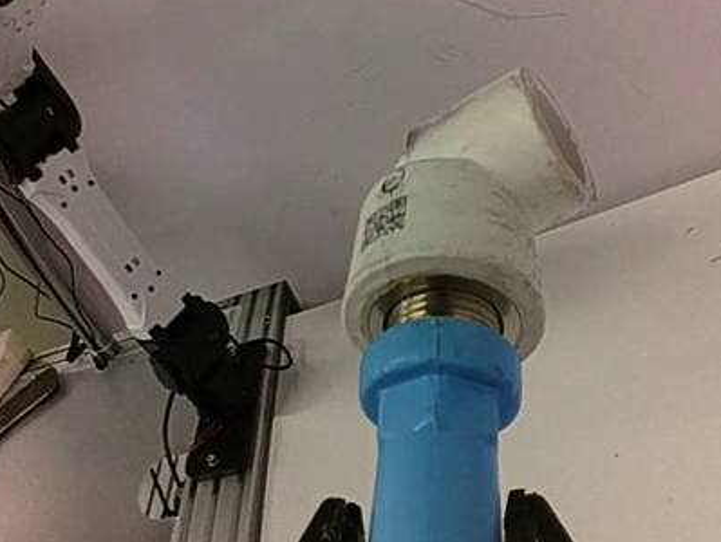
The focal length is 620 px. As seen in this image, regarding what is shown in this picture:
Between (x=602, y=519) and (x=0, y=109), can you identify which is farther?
(x=0, y=109)

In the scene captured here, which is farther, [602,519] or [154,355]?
[154,355]

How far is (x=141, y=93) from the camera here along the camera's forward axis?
26.63 inches

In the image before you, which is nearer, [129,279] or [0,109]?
[0,109]

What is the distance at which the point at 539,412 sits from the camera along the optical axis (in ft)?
1.77

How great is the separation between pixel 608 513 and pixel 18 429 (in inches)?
32.51

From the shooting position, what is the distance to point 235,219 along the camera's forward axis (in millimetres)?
773

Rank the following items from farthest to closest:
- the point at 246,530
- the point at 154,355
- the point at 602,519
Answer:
the point at 154,355 > the point at 246,530 > the point at 602,519

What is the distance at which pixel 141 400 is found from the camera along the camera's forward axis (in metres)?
0.79

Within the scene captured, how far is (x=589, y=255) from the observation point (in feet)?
2.23

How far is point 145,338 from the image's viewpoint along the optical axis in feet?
1.93

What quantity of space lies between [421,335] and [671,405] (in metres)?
0.48

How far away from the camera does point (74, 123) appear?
0.52 m

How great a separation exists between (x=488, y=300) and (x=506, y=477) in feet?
1.47

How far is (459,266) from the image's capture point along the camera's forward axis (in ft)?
0.33

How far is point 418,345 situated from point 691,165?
759 mm

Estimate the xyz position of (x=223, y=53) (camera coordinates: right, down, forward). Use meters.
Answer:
(-0.156, -0.237, 0.650)

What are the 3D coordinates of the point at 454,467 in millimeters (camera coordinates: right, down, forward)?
(12, 27, 83)

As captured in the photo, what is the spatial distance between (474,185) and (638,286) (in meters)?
0.56

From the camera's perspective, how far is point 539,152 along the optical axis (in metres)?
0.12

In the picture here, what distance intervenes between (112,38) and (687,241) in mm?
688

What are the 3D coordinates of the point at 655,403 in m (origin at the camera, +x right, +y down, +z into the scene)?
(0.252, 0.121, 0.492)

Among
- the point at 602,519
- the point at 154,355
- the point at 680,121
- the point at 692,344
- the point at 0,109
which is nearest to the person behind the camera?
the point at 602,519
